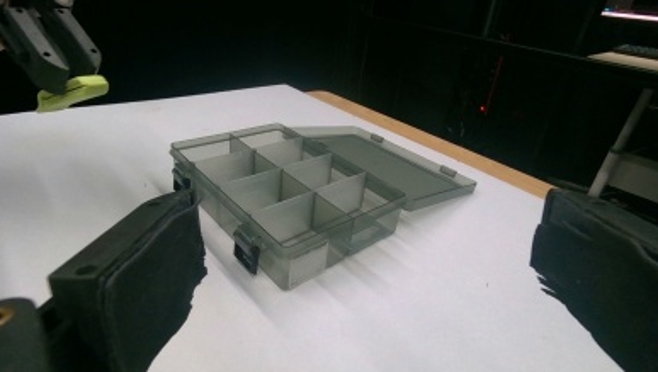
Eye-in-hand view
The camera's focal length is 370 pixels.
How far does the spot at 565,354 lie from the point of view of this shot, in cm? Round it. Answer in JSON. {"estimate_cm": 24}
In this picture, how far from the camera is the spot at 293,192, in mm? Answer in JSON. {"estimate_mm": 334}
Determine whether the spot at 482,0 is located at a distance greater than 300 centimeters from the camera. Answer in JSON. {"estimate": false}
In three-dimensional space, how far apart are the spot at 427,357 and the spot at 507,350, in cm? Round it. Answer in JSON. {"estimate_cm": 6}
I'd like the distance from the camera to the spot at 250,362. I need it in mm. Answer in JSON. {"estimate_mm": 216}
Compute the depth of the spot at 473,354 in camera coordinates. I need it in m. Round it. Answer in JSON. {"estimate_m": 0.24}
